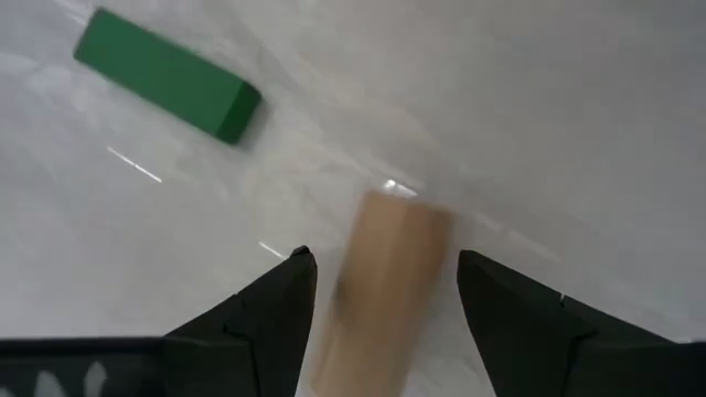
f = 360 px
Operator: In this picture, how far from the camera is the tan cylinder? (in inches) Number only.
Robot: 4.7
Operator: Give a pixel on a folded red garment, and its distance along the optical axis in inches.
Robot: not visible
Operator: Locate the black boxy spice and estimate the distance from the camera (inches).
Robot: not in frame
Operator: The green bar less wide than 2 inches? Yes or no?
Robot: yes
